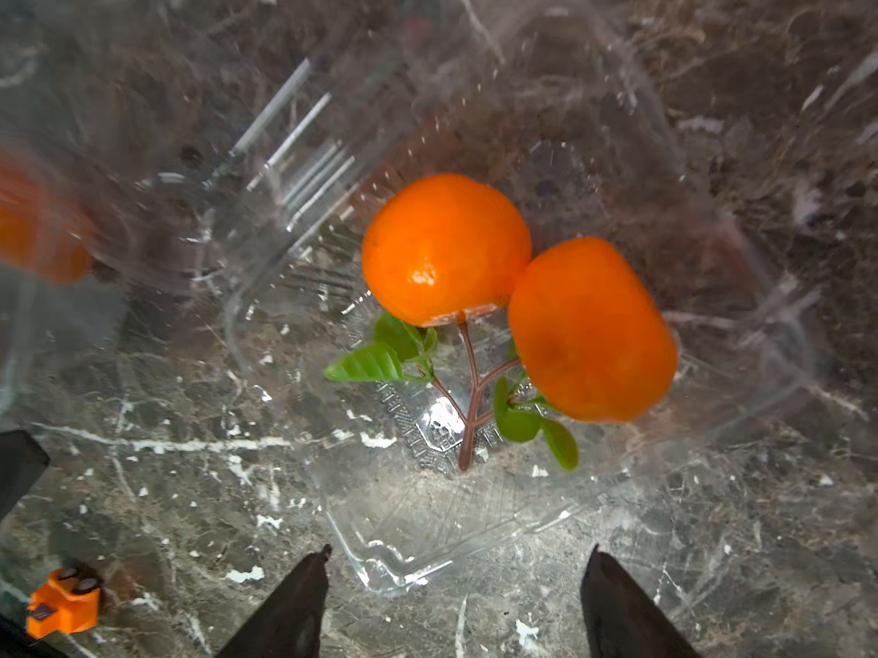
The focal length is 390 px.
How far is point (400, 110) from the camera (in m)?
0.186
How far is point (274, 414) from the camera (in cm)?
22.8
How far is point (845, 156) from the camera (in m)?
0.140
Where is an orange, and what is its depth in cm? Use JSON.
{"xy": [590, 330], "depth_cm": 11.4}
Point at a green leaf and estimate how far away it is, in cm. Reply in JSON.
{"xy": [563, 444], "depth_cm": 14.2}
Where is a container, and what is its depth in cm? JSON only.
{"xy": [505, 94], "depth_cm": 17.1}
